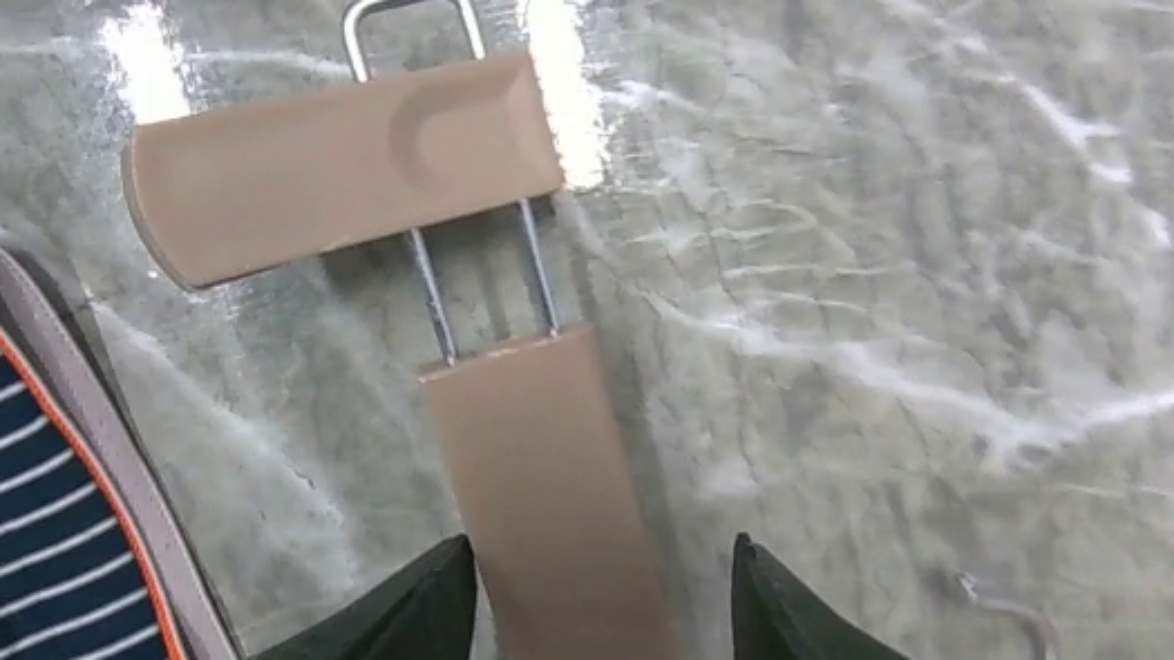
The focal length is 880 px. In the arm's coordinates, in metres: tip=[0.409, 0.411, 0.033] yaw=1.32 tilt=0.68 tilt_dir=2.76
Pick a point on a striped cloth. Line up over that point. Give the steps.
Striped cloth: at (27, 618)
Where the gripper would land: (598, 560)
Error right in the image ≈ -0.100 m
Error up in the image ≈ -0.012 m
Image right, in the arm's axes = (cos(yaw), sin(yaw)) = (cos(1.32), sin(1.32)) = (0.248, 0.969)
Image up, in the arm's axes = (-sin(yaw), cos(yaw)) = (-0.969, 0.248)
Move = error right · image right + error up · image up = -0.100 · (0.248, 0.969) + (-0.012) · (-0.969, 0.248) = (-0.013, -0.100) m
Target = tip + move = (0.409, 0.411) + (-0.013, -0.100) = (0.396, 0.311) m
Distance to move = √((-0.013)² + (-0.100)²) = 0.101 m
Lined up before moving (within 0.02 m)? 0.101 ≥ 0.02, so no
